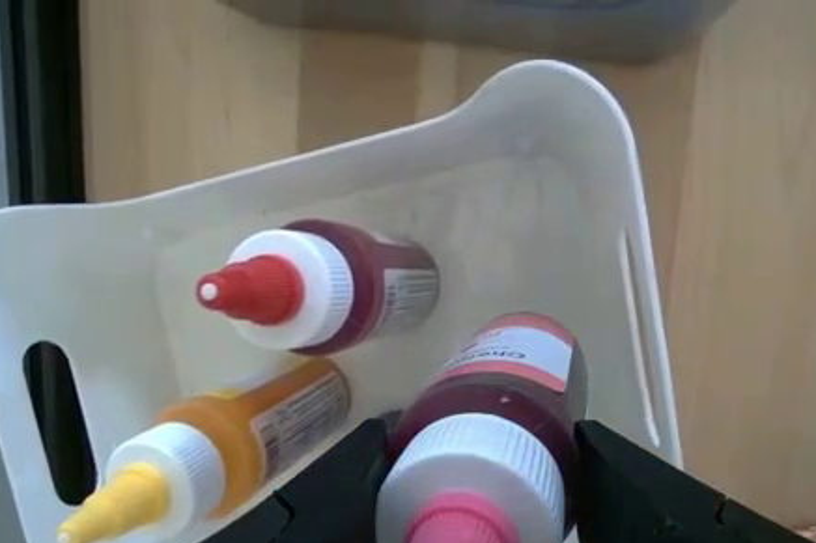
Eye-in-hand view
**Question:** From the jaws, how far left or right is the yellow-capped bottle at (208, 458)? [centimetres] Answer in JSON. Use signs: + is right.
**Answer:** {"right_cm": -6.5}

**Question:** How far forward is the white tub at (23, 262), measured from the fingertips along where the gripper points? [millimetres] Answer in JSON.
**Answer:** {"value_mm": 87}

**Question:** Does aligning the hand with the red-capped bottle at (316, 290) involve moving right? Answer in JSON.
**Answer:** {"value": false}

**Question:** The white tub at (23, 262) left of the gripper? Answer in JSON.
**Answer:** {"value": true}

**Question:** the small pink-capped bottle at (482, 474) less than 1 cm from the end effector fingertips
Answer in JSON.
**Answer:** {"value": false}

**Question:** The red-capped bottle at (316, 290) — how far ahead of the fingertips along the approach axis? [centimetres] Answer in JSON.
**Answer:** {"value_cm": 3.1}

